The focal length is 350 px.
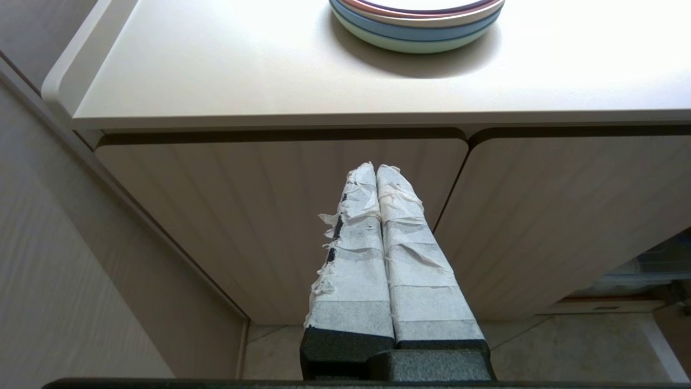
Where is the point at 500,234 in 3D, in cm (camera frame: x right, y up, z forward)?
(25.4, -5.7, 57.3)

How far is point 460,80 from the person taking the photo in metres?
0.370

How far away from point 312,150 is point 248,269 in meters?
0.393

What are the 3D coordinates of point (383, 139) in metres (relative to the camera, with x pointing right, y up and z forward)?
(0.040, 0.064, 0.376)

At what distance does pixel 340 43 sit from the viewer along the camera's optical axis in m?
0.401

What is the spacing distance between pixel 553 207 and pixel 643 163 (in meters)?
0.116

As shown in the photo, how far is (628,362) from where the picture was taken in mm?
1060

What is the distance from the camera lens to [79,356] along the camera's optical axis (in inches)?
17.63

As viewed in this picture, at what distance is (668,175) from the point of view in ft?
1.436

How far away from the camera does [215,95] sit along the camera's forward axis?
360mm

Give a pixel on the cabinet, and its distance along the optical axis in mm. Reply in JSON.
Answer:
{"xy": [243, 216], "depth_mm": 515}

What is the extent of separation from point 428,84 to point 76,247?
47.0 cm

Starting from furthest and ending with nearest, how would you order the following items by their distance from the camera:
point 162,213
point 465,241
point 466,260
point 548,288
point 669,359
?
1. point 669,359
2. point 548,288
3. point 466,260
4. point 465,241
5. point 162,213

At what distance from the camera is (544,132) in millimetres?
376

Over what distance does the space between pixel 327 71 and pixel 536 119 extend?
0.222 m

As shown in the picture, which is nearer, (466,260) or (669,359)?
(466,260)

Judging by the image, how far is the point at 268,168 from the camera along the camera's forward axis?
41.6 centimetres

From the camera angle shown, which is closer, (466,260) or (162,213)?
(162,213)
